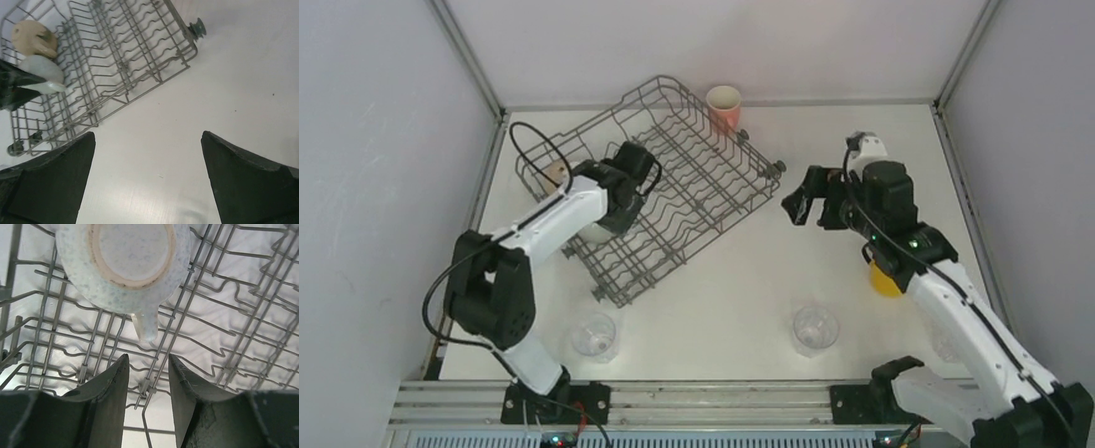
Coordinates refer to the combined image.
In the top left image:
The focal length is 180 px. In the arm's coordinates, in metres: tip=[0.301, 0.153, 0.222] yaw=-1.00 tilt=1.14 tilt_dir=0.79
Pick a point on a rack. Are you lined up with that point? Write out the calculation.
Rack: pixel (116, 60)
Where the gripper would land if lowered vertically: (196, 140)
Error right in the image: about -0.184 m
Error up in the image: about 0.195 m
Image right, in the arm's axes = (cos(yaw), sin(yaw)) = (cos(-1.00), sin(-1.00)) = (0.540, -0.841)
Image up, in the arm's axes = (-sin(yaw), cos(yaw)) = (0.841, 0.540)
Move = error right * image right + error up * image up = -0.184 * (0.540, -0.841) + 0.195 * (0.841, 0.540) = (0.065, 0.260) m
Target = tip + move = (0.301, 0.153) + (0.065, 0.260) = (0.366, 0.413) m
Distance to move = sqrt(0.065^2 + 0.260^2) = 0.268 m
Lined up (within 0.02 m)? 0.268 >= 0.02, so no
